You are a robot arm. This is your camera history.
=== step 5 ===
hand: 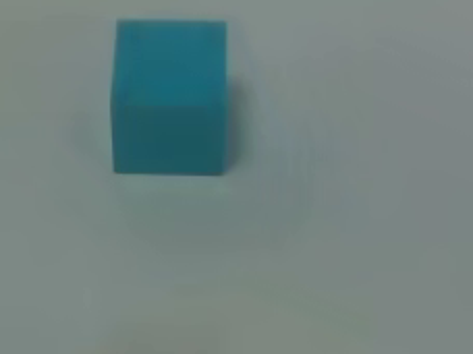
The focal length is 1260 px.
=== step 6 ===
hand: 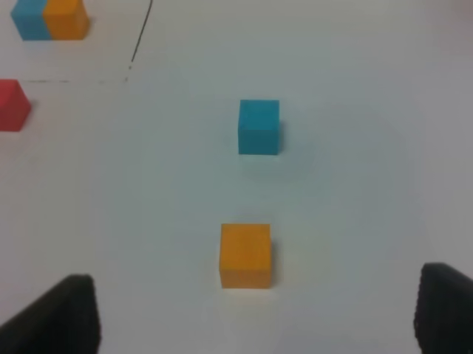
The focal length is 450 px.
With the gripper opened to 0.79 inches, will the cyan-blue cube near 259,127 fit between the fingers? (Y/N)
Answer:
N
